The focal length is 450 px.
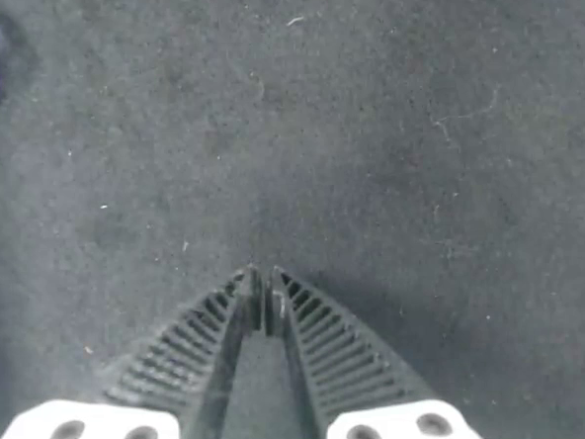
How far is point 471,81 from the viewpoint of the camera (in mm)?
149

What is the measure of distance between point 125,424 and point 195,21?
0.428 ft

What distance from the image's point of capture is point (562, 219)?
148mm

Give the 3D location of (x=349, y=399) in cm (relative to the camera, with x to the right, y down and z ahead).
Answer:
(1.1, 3.5, 8.8)

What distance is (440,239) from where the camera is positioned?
0.152m

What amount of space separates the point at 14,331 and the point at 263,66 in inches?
5.15

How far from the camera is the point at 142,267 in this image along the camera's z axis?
0.526ft

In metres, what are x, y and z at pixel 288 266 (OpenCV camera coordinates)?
(-0.002, 0.016, 0.156)

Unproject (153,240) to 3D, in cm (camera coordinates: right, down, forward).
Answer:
(-4.9, 0.8, 16.0)

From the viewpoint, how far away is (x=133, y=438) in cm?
7.5

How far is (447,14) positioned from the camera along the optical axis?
0.488 ft

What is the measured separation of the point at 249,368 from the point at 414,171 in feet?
0.298

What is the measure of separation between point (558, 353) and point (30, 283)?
0.184 m

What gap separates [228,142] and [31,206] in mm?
75

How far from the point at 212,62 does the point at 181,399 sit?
0.113 meters

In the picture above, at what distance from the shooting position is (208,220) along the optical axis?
158 mm

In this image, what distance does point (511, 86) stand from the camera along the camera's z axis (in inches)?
5.84

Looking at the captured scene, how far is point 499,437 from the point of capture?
0.499 ft
